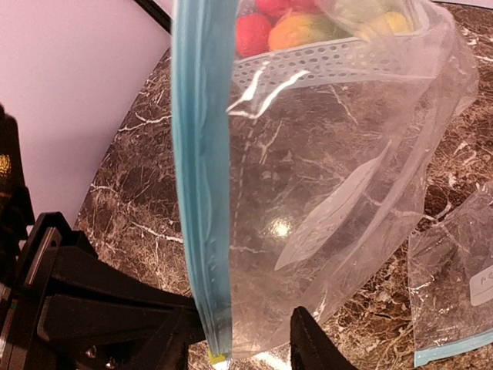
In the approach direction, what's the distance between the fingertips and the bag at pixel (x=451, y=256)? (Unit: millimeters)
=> approximately 79 millimeters
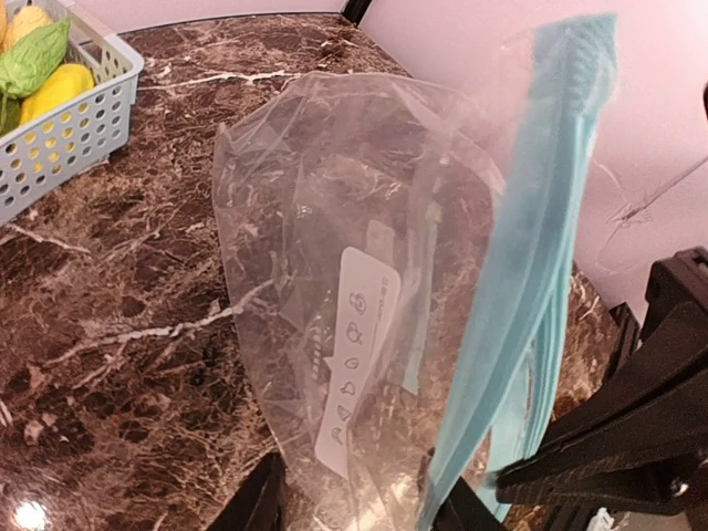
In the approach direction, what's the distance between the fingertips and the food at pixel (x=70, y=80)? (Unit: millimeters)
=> approximately 198 millimeters
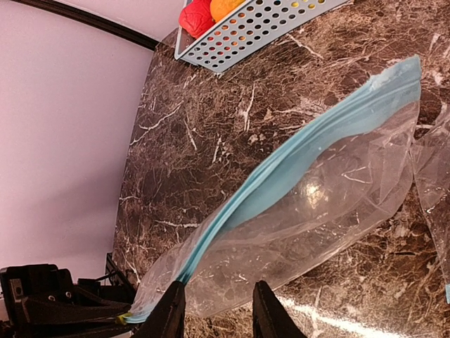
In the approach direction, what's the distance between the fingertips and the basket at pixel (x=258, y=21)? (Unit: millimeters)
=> approximately 258 millimeters
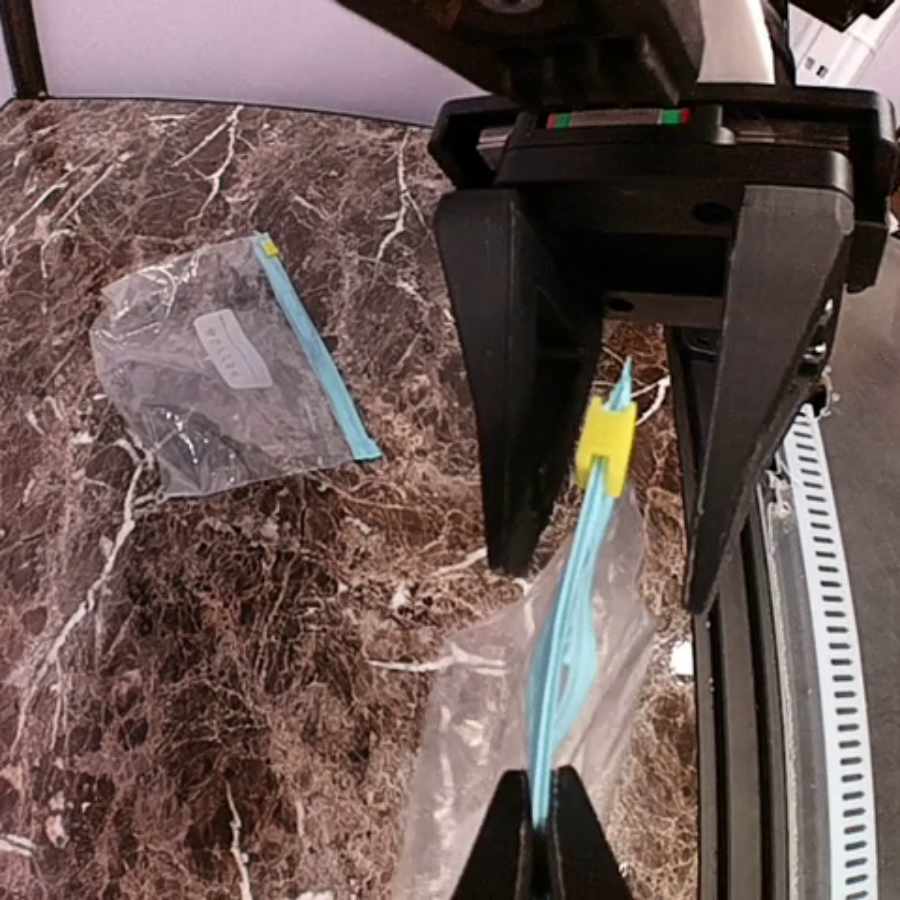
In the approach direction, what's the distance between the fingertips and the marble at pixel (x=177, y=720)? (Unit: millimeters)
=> approximately 126 millimeters
